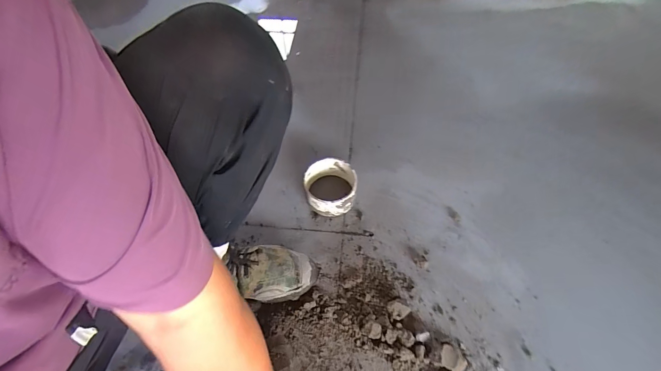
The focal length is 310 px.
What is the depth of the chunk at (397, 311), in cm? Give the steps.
Opposite edges: (387, 310), (411, 310)
True span ≈ 4.3 cm
Span in pixels = 411 - 387 = 24 px
Distance from the camera = focal length * true span / span in pixels = 310 * 4.3 / 24 = 55.5 cm
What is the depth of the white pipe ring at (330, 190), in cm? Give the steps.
Opposite edges: (330, 157), (330, 216)
True span ≈ 12.9 cm
Span in pixels = 216 - 157 = 59 px
Distance from the camera = focal length * true span / span in pixels = 310 * 12.9 / 59 = 67.8 cm
